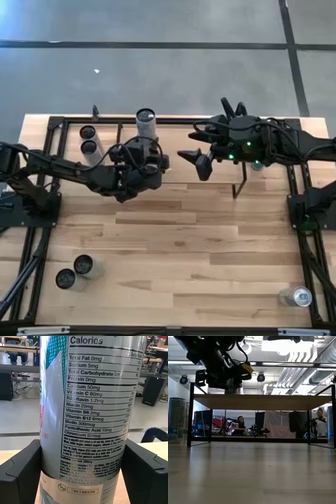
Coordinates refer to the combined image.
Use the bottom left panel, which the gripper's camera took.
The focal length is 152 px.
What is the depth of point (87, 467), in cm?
7.7
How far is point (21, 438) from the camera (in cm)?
177.9
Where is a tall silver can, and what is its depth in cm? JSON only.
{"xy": [92, 420], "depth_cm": 7.1}
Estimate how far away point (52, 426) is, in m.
0.078
